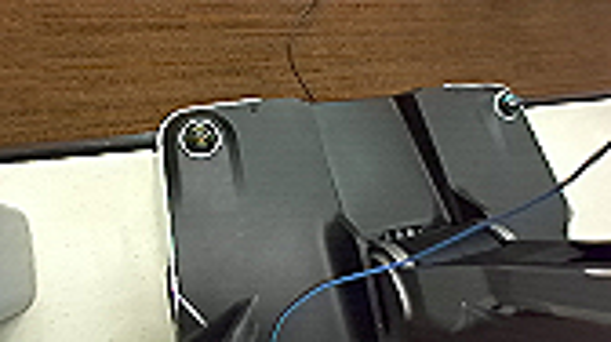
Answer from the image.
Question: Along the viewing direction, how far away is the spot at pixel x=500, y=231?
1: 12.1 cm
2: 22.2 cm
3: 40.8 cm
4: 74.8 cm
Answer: 3

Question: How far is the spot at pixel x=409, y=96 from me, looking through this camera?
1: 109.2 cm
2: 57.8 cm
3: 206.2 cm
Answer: 2

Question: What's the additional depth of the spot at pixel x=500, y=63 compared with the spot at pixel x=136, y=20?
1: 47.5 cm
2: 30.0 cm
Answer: 2

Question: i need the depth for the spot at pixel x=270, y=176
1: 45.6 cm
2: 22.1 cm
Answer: 1

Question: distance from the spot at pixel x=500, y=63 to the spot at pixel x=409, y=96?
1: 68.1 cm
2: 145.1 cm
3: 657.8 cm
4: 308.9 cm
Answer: 1

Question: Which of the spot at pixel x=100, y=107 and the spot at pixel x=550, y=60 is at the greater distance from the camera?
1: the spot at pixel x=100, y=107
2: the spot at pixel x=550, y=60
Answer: 2

